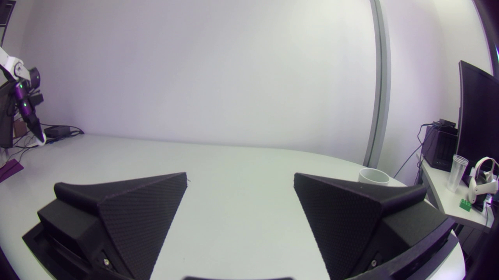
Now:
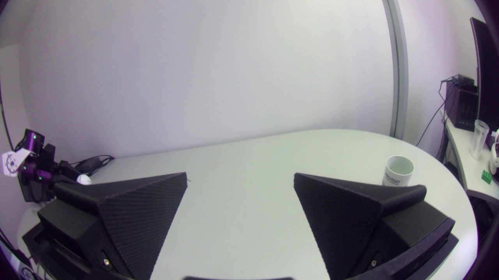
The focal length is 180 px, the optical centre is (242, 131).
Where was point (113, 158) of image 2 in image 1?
[82, 133]
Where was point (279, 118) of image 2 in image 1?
[254, 129]
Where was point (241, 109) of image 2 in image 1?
[219, 112]
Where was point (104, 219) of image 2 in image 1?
on the gripper
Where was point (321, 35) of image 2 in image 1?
[311, 59]
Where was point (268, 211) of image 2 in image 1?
[227, 204]
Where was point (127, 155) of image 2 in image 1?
[97, 133]
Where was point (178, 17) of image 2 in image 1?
[187, 13]
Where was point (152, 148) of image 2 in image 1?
[123, 132]
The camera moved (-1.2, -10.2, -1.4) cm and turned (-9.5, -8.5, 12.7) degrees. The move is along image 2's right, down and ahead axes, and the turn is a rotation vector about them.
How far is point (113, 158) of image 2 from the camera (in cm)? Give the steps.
Match in image 1: (82, 133)
Lens distortion: too large to triangulate
Depth by eye ~ 95.5 cm
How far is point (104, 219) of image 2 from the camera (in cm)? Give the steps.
Match in image 1: it moves with the camera, so can't triangulate
Depth by eye ~ 3.9 cm
